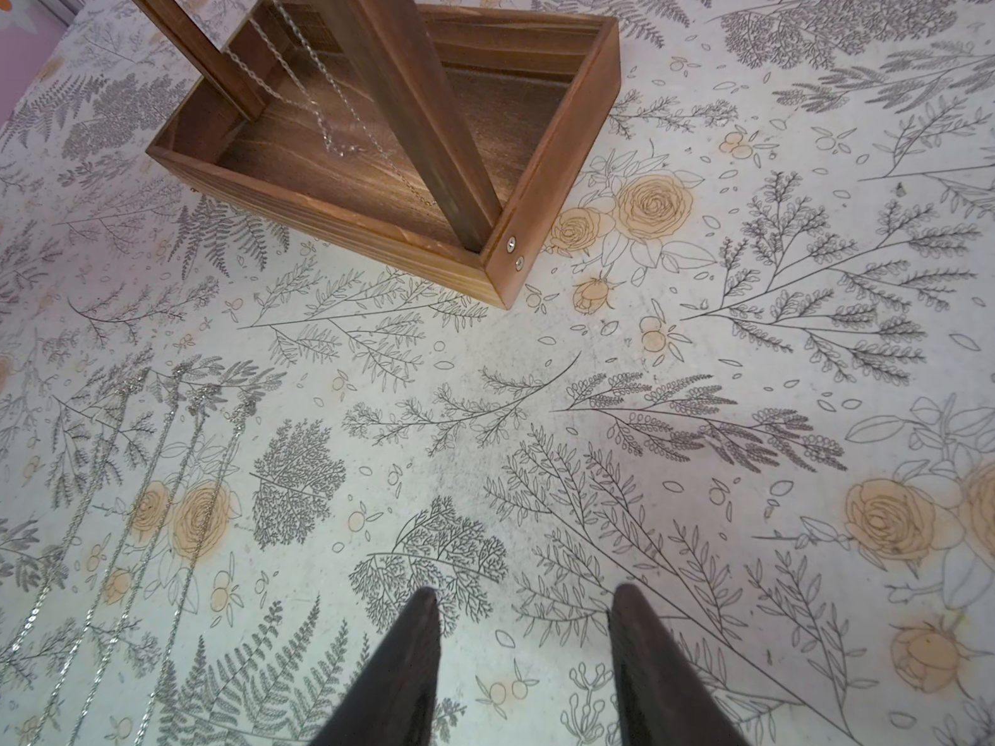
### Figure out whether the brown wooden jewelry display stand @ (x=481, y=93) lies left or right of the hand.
left

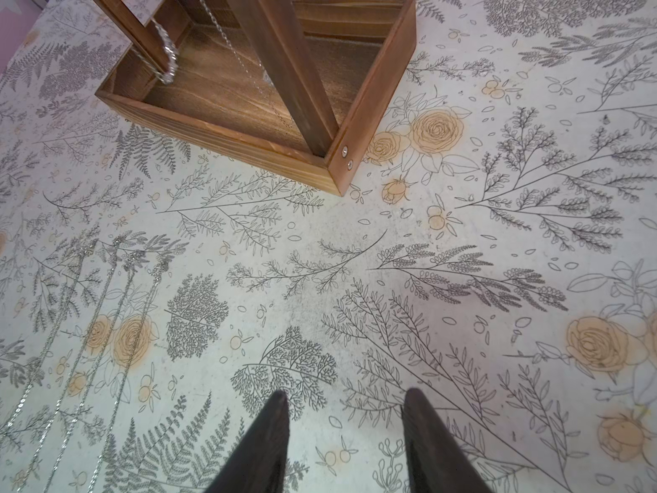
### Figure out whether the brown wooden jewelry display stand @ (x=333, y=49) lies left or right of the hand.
left

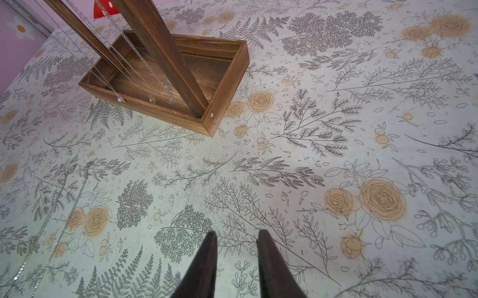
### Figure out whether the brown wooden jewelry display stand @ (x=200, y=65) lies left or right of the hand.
left

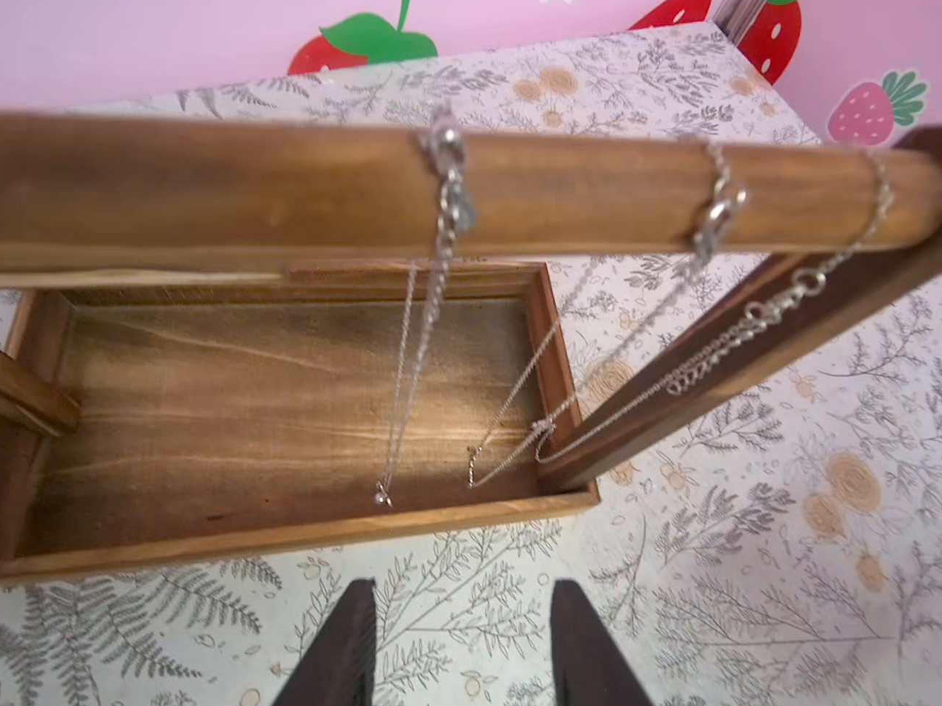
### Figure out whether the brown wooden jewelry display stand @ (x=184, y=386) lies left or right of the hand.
left

